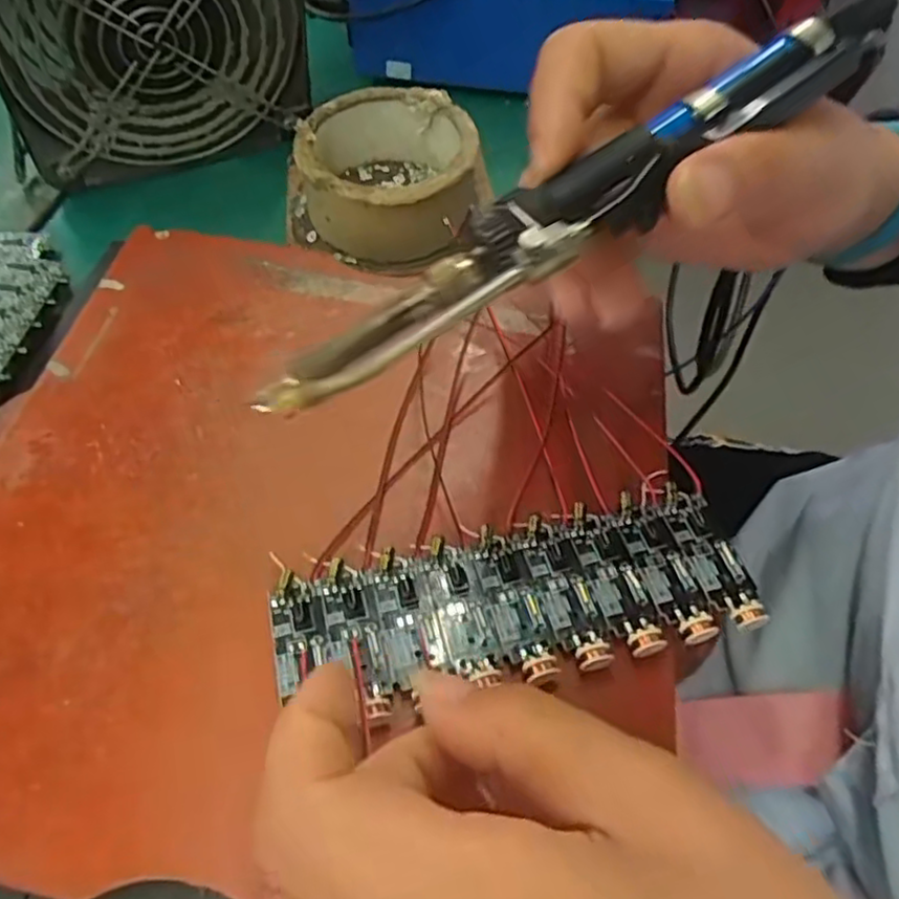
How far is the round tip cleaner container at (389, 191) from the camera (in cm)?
35.7
